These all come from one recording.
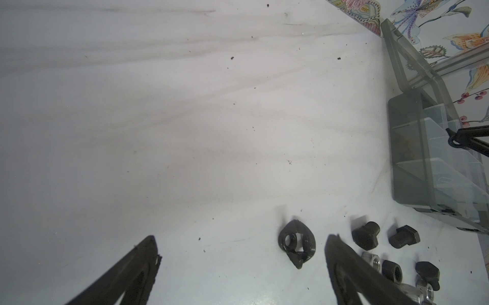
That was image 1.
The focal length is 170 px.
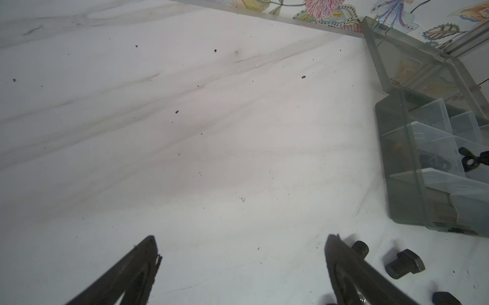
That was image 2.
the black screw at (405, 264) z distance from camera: 215 mm
